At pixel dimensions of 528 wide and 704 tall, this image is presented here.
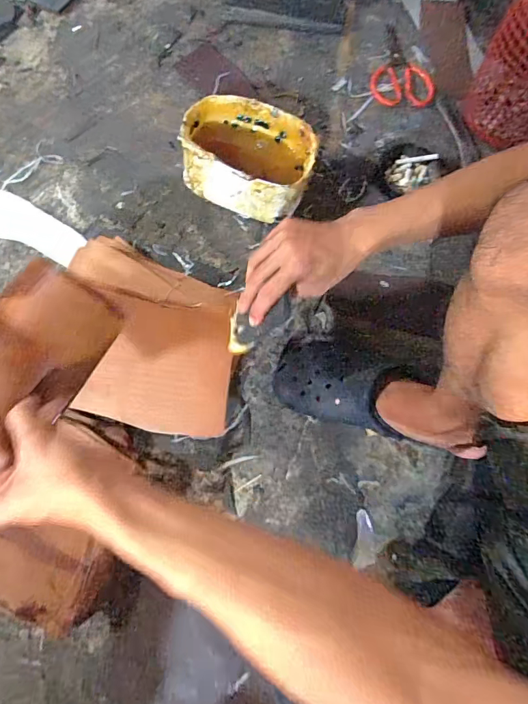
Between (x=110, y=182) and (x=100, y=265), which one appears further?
(x=110, y=182)

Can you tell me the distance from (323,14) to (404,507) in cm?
87.0

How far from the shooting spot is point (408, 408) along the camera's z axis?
53.6cm

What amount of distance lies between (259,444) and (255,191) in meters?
0.357

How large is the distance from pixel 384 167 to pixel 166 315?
456 millimetres

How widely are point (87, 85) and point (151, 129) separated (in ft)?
0.542

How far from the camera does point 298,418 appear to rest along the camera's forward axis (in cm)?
62.8

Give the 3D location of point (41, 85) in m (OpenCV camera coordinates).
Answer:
(-0.428, -0.511, 0.639)

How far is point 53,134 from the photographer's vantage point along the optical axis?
625 mm

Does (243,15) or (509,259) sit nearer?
(509,259)

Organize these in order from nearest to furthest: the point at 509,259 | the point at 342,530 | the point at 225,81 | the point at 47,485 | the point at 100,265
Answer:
the point at 509,259 < the point at 47,485 < the point at 100,265 < the point at 342,530 < the point at 225,81

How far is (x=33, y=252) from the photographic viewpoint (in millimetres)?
599

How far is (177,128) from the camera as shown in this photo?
655mm

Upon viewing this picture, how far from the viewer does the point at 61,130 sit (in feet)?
2.051

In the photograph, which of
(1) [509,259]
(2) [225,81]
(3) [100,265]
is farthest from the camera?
(2) [225,81]

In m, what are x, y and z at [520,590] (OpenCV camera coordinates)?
(0.217, 0.198, 0.459)

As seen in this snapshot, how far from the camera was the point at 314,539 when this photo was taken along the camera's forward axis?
601mm

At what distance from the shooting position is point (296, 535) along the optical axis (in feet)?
1.967

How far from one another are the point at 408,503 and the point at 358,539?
0.083 meters

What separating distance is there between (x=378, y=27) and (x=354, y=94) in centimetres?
18.0

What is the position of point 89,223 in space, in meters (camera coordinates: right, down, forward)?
(-0.295, -0.217, 0.615)

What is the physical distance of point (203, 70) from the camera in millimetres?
688

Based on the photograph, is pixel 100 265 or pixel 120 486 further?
pixel 100 265
